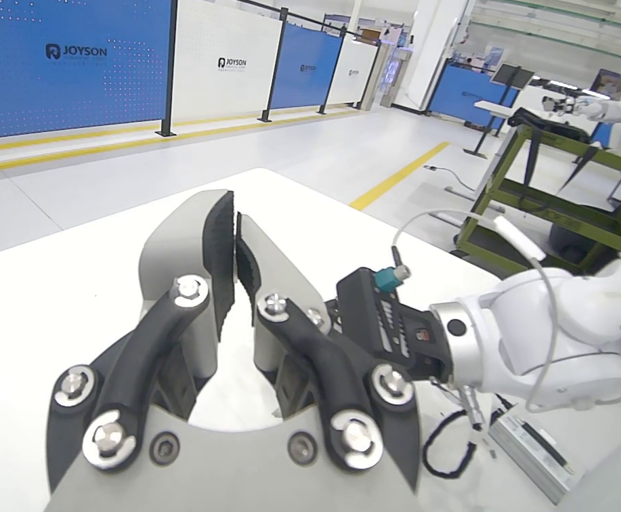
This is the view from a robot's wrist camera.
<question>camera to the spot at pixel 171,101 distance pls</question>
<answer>240 cm</answer>
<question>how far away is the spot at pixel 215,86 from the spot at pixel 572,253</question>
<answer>300 cm</answer>
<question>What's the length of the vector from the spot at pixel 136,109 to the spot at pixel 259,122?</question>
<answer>155 cm</answer>
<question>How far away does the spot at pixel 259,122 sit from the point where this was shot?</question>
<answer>346 cm</answer>
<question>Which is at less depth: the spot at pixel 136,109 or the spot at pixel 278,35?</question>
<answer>the spot at pixel 136,109</answer>
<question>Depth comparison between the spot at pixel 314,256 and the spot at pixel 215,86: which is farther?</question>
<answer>the spot at pixel 215,86</answer>
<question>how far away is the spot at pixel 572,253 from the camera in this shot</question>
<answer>238 cm</answer>
